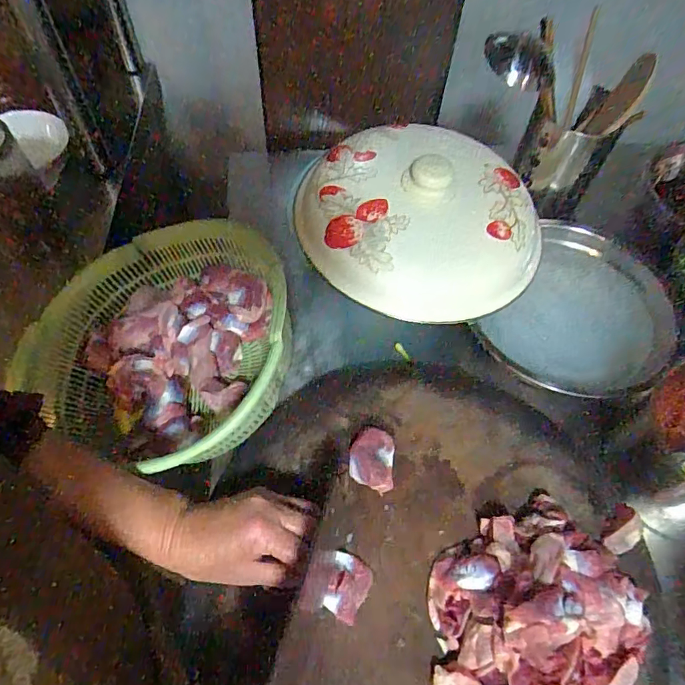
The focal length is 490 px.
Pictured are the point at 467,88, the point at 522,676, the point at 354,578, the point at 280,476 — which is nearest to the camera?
the point at 522,676

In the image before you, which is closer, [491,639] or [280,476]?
[491,639]

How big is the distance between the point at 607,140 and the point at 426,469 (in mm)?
413

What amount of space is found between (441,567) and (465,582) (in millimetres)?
23

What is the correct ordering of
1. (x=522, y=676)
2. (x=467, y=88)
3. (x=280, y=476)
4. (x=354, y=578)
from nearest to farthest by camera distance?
(x=522, y=676), (x=354, y=578), (x=280, y=476), (x=467, y=88)

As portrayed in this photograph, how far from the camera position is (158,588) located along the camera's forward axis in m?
0.359

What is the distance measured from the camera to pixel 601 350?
0.599 m

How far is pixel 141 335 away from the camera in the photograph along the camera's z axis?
0.530 metres

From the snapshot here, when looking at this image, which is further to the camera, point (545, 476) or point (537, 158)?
point (537, 158)

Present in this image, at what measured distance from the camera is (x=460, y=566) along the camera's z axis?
0.403 meters

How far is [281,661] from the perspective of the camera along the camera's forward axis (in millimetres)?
371

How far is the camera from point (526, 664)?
349 mm

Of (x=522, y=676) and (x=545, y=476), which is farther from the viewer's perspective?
(x=545, y=476)

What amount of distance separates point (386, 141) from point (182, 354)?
325mm

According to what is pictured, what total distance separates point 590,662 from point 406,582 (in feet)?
0.462

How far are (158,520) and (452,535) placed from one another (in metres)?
0.247

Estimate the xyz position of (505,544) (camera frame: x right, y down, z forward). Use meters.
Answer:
(0.135, 0.167, 0.404)

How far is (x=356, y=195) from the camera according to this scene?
514 mm

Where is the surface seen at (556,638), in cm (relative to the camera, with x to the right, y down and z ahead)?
(15.0, 20.9, 34.4)

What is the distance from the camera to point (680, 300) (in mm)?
562

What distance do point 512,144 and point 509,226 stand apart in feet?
0.475

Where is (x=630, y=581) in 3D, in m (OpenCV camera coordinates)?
(0.231, 0.192, 0.392)

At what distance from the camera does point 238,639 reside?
1.208ft
